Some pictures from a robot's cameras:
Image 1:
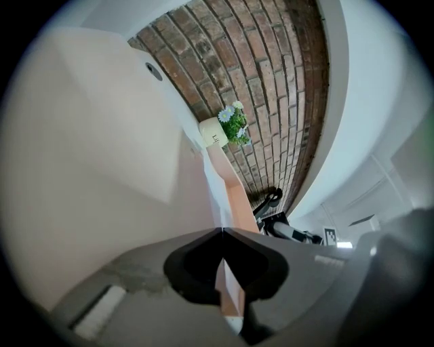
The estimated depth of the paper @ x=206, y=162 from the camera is 271 mm.
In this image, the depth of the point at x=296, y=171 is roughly 809 mm.
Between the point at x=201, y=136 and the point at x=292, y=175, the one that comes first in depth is the point at x=201, y=136.
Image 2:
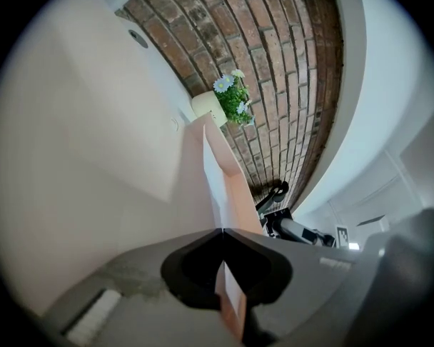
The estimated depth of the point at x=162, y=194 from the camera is 92 mm.
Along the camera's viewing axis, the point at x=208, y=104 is 274 mm out.
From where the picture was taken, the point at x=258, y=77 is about 289 mm away.
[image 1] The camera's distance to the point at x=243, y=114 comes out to 376 mm.
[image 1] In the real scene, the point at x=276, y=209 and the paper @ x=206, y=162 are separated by 1803 mm, point to point.
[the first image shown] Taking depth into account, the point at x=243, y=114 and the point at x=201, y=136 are 196 mm apart.
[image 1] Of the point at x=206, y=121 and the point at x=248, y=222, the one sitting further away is the point at x=206, y=121.
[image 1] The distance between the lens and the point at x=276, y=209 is 1606 mm.
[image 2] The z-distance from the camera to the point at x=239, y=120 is 308 mm.
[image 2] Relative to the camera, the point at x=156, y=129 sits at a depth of 114 mm.
